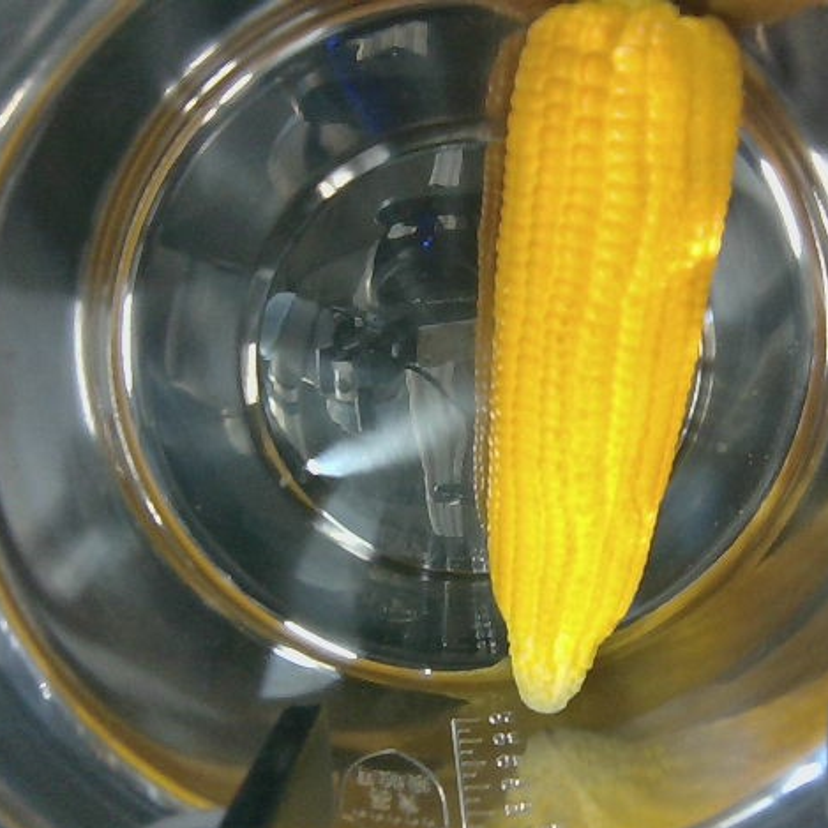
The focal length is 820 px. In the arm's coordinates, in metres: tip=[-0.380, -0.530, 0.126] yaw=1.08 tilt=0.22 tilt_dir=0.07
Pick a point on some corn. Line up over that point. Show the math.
Corn: at (627, 97)
Spot straight below the gripper: (539, 618)
Error right in the image ≈ 0.014 m
Error up in the image ≈ 0.115 m
Image right, in the arm's axes = (cos(yaw), sin(yaw)) = (cos(1.08), sin(1.08)) = (0.471, 0.882)
Image up, in the arm's axes = (-sin(yaw), cos(yaw)) = (-0.882, 0.471)
Move = error right × image right + error up × image up = 0.014 × (0.471, 0.882) + 0.115 × (-0.882, 0.471) = (-0.095, 0.067) m
New position = tip + move = (-0.380, -0.530) + (-0.095, 0.067) = (-0.475, -0.463) m
Distance to move = √((-0.095)² + 0.067²) = 0.116 m
Lined up before moving (within 0.02 m)? 0.116 ≥ 0.02, so no
